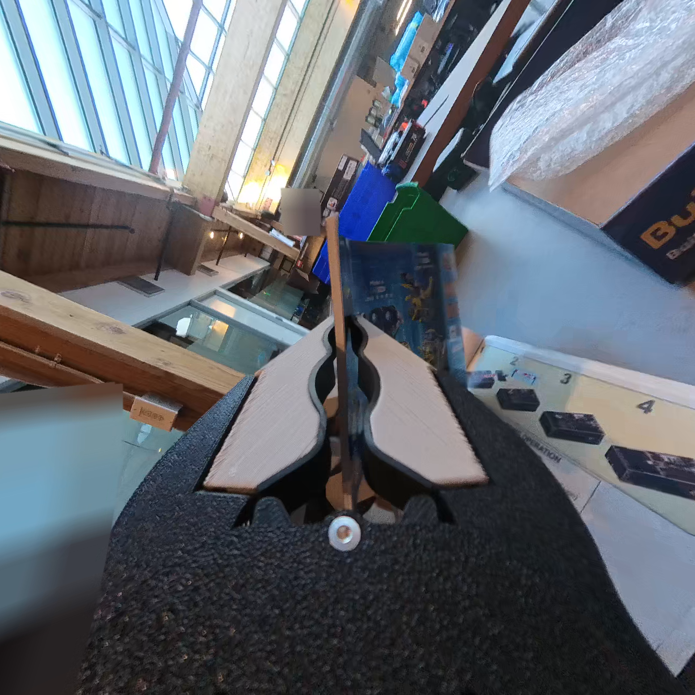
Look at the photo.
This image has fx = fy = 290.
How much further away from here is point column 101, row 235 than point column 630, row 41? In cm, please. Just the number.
346.6

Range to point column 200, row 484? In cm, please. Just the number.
6.3

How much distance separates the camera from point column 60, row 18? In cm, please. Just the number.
356.8

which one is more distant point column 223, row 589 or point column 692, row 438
point column 692, row 438

